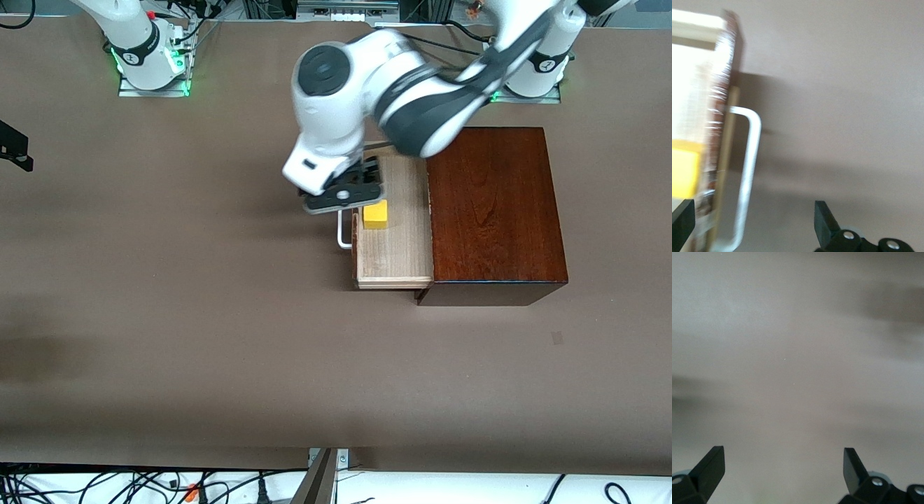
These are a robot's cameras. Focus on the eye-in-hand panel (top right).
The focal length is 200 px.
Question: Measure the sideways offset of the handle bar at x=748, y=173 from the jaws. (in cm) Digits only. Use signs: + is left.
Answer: +1.3

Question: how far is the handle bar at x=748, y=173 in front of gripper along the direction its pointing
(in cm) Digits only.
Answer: 7.5

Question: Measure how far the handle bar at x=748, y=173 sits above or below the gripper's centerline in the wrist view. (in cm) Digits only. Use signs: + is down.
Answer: -0.3

